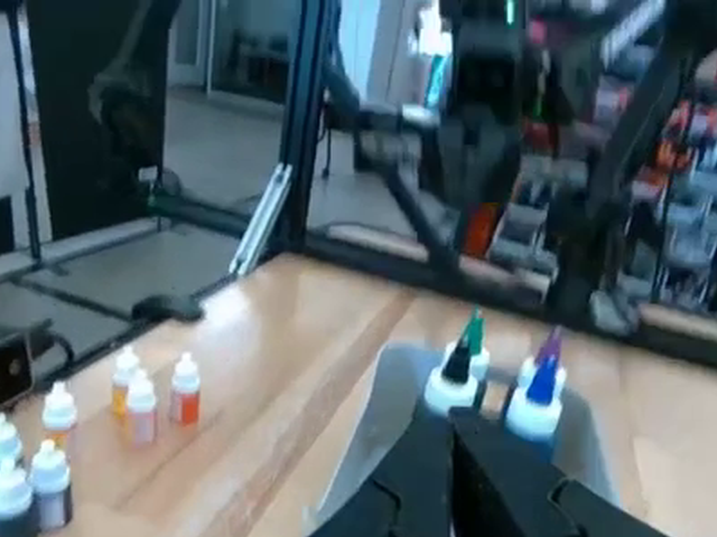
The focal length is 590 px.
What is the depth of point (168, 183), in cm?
80.8
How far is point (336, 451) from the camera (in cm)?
40.8
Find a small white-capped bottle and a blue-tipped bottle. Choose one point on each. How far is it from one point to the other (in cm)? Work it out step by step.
Small white-capped bottle: pixel (49, 461), depth: about 29.0 cm
Blue-tipped bottle: pixel (535, 407), depth: about 31.5 cm
Difference in the image plane: about 25.0 cm
Depth difference = 31.5 - 29.0 = 2.5 cm
Distance = sqrt(difference in the image plane^2 + depth difference^2) = sqrt(25.0^2 + 2.5^2) = 25.1 cm
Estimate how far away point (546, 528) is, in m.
0.062
